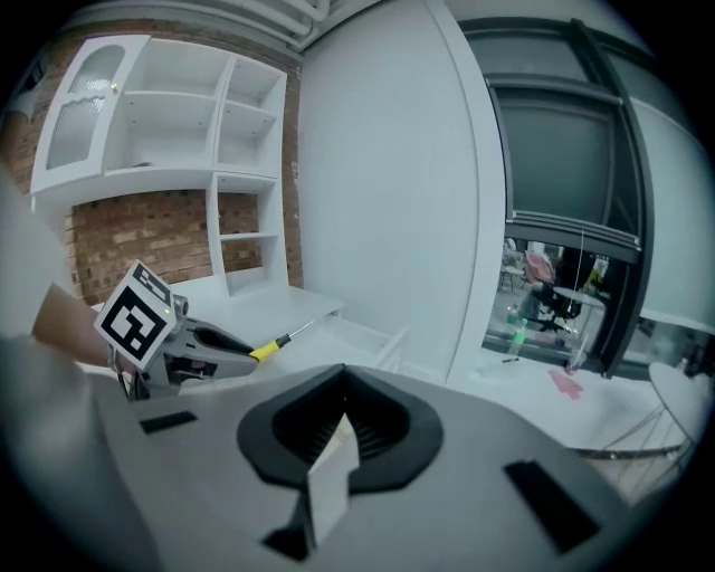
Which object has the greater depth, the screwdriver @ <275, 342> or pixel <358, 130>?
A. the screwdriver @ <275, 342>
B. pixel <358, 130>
B
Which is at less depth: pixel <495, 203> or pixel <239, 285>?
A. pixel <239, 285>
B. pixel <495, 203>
B
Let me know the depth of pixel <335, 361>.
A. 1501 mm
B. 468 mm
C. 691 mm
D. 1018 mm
B
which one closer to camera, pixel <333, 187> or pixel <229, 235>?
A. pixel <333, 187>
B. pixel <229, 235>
B
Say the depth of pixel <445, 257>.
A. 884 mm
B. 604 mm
B
